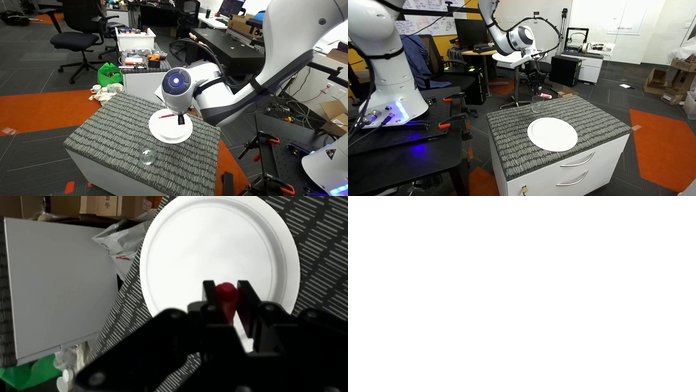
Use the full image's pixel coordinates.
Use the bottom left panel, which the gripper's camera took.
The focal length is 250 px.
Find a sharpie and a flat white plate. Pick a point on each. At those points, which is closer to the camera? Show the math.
Sharpie: at (227, 293), depth ≈ 15.3 cm
Flat white plate: at (212, 238), depth ≈ 37.7 cm
Compare the depths: 15.3 < 37.7
Closer: sharpie
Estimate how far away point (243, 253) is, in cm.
35.5
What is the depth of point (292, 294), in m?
0.328
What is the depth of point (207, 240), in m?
0.381
